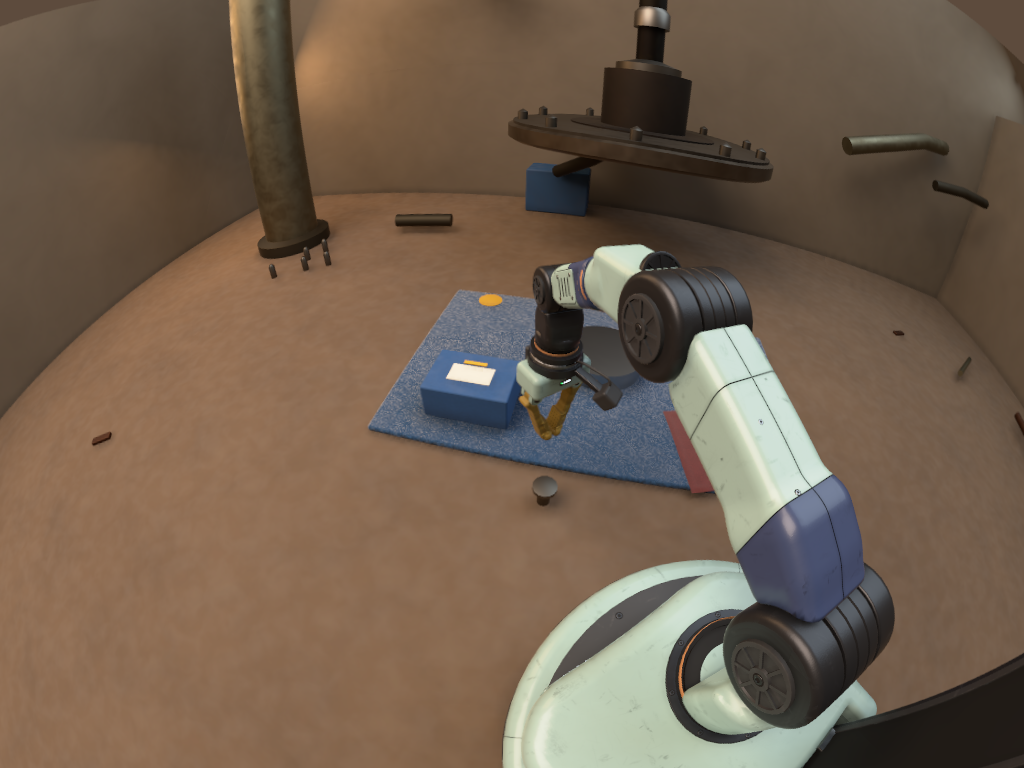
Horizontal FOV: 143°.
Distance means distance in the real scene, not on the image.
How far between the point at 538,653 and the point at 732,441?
310 millimetres

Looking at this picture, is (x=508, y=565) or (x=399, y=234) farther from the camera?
(x=399, y=234)

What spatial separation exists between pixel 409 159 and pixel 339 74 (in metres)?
0.718

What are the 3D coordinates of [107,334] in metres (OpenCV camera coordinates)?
(-1.768, -0.216, 1.159)

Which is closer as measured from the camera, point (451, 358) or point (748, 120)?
point (451, 358)

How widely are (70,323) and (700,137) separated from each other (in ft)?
9.442

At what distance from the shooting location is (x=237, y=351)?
104.4 centimetres

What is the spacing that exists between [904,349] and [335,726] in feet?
6.910

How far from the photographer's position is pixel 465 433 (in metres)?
0.815

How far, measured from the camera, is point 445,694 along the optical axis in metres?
0.458

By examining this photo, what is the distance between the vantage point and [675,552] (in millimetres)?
629

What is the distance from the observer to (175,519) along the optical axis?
621 mm

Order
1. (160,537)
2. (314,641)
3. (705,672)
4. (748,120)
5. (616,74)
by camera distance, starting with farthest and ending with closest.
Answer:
1. (748,120)
2. (616,74)
3. (160,537)
4. (314,641)
5. (705,672)

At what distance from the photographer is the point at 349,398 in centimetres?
90.4

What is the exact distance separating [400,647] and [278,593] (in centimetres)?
23.4

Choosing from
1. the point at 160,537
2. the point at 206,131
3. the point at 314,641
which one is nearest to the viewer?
the point at 314,641

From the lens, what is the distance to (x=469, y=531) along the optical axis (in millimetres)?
667

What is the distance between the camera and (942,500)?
0.623m

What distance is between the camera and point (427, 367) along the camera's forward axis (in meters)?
0.968

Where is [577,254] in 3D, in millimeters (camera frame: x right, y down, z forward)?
(251, -497, 1507)

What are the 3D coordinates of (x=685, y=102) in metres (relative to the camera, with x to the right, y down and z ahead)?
(0.594, -0.964, 1.085)

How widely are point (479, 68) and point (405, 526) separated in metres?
2.095
